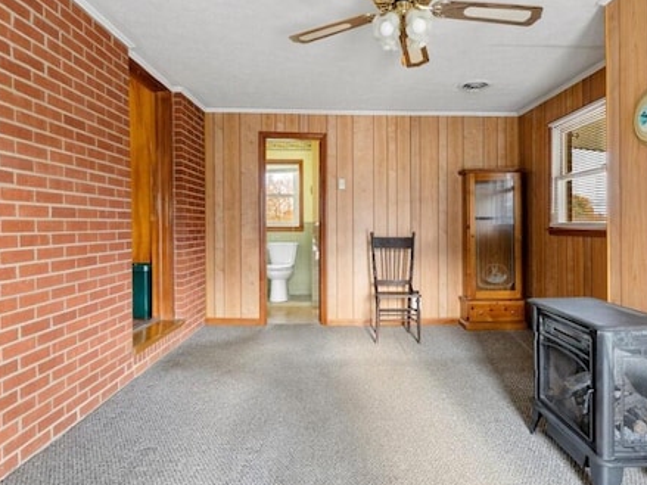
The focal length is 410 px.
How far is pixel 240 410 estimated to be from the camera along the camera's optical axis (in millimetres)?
2308

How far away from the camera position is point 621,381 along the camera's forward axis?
4.78 ft

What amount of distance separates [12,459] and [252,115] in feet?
10.7

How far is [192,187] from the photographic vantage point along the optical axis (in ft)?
12.6

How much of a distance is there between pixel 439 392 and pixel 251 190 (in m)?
2.67

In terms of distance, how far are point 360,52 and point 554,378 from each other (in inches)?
87.9

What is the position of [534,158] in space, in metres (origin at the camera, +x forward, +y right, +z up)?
(3.75, 2.05, 0.81)

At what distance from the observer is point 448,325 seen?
4096mm

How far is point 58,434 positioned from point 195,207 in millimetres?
2249

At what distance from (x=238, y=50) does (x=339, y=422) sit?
7.76 ft

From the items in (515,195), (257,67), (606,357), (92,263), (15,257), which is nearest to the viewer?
(606,357)

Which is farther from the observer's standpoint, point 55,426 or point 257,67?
point 257,67

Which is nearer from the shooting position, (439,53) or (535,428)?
(535,428)

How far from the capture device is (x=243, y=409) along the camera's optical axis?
2324 mm

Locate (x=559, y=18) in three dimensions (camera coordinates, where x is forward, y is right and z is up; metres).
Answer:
(2.15, 1.33, 1.26)

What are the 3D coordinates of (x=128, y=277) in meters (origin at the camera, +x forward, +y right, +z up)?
(2.70, -1.21, -0.22)

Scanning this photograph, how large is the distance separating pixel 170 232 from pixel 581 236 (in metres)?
3.31

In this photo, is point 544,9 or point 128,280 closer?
point 544,9

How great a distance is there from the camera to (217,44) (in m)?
2.65

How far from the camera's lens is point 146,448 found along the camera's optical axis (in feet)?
6.39

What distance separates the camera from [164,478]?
1716mm

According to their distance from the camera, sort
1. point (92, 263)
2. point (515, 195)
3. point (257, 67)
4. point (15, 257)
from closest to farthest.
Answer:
point (15, 257)
point (92, 263)
point (257, 67)
point (515, 195)

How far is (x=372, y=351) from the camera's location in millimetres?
3306
